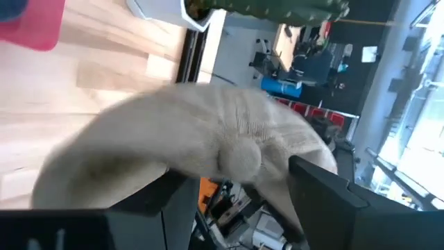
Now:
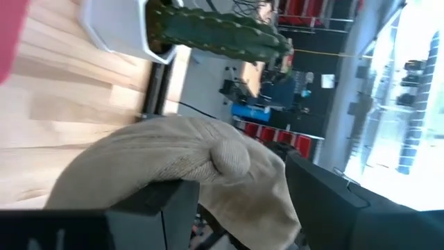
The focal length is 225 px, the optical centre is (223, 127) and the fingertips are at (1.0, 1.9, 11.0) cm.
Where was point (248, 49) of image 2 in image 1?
[296, 11]
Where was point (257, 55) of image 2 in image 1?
[305, 17]
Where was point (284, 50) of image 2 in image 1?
[338, 11]
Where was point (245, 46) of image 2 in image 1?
[292, 8]
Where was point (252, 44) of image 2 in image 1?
[300, 5]
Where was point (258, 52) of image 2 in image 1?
[307, 14]
